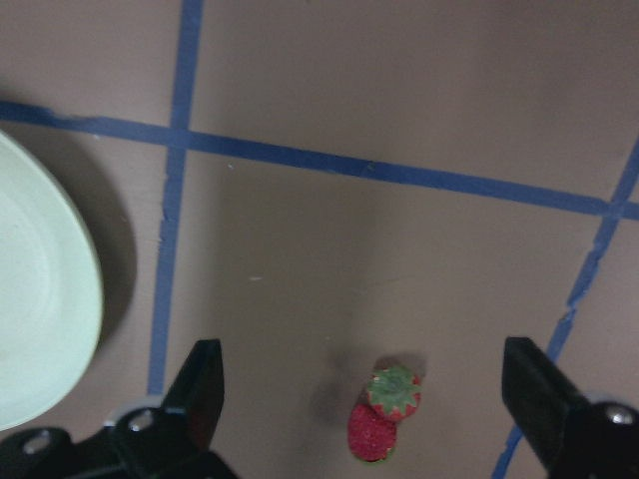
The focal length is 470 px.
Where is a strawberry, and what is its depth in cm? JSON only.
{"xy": [393, 388], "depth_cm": 26.9}
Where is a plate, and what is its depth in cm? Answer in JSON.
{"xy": [50, 269], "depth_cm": 25.2}
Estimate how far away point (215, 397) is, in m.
0.137
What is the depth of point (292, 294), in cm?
27.0
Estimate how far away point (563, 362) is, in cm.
29.1
